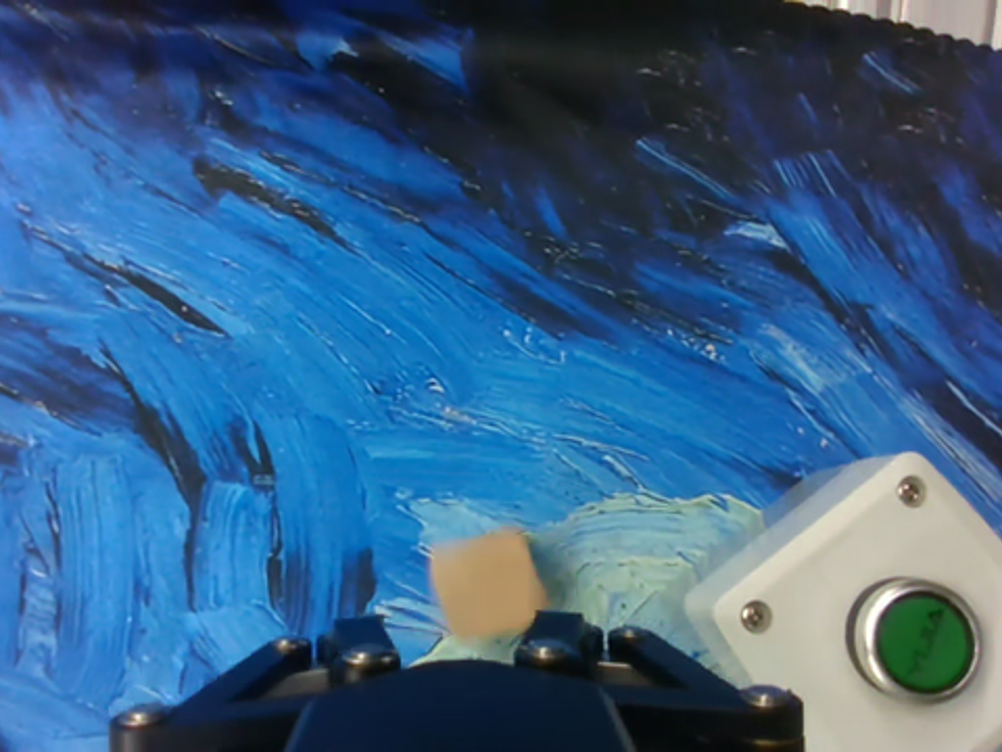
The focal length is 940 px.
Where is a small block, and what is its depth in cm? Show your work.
Pixel: (483, 575)
Edges: (438, 599), (537, 574)
Span in pixels = √((537 - 438)² + (599 - 574)²) = 102 px
Actual span ≈ 3.0 cm
Distance = focal length · actual span / span in pixels = 940 · 3.0 / 102 = 27.6 cm
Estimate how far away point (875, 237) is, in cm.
33.0
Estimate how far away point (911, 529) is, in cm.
24.1
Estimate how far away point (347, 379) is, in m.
0.322
